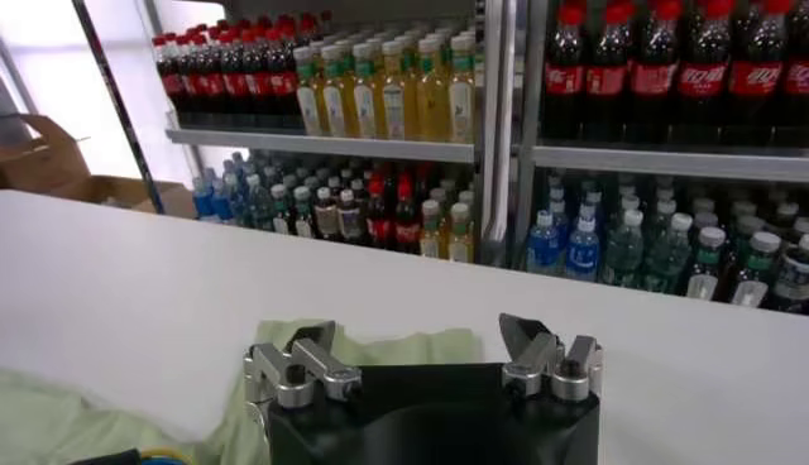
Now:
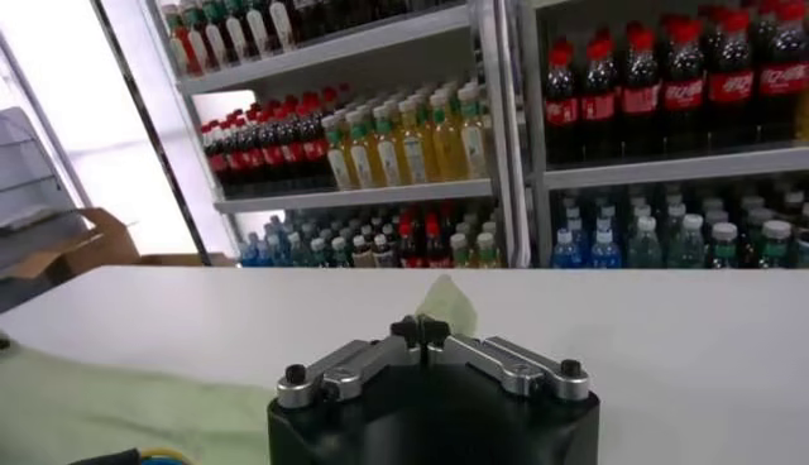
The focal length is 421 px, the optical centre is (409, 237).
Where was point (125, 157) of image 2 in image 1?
[74, 61]
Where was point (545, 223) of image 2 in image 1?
[526, 200]
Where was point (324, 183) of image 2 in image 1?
[290, 124]
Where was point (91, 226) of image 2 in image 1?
[36, 136]
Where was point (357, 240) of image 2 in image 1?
[322, 192]
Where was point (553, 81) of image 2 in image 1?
[559, 43]
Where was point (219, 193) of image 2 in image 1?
[172, 119]
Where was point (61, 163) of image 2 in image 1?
[2, 60]
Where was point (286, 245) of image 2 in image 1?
[244, 187]
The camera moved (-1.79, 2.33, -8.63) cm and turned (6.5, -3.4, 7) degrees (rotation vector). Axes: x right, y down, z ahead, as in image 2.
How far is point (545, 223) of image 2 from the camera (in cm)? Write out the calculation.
In image 1: (526, 200)
Lens distortion: small
Corrected for the turn = (526, 200) rotated by (-6.5, 3.4, -7) degrees = (550, 232)
Disparity in y = 232 - 223 = 9 px, too small to triangulate
Estimated depth ≈ 89.7 cm
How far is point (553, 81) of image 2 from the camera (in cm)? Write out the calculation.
In image 1: (559, 43)
Lens distortion: small
Corrected for the turn = (559, 43) rotated by (-6.5, 3.4, -7) degrees = (558, 77)
Disparity in x = 558 - 553 = 5 px, too small to triangulate
Estimated depth ≈ 81.0 cm
